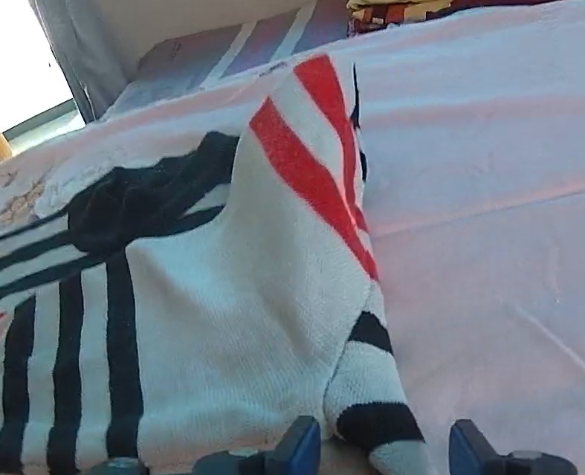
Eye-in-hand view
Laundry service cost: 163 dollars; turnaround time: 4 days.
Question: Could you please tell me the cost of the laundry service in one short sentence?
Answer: The laundry service costs 163 dollars.

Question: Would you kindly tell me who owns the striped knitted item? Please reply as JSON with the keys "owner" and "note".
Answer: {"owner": null, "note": "The photo does not show who owns it."}

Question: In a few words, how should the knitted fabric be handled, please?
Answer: Grip gently; avoid snagging or stretching it.

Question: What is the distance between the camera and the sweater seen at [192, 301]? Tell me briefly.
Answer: The z-distance from the camera to the sweater seen at [192, 301] is 26.5 centimeters.

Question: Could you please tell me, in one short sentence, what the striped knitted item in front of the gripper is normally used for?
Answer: It looks like a garment, which is normally worn on the body for warmth.

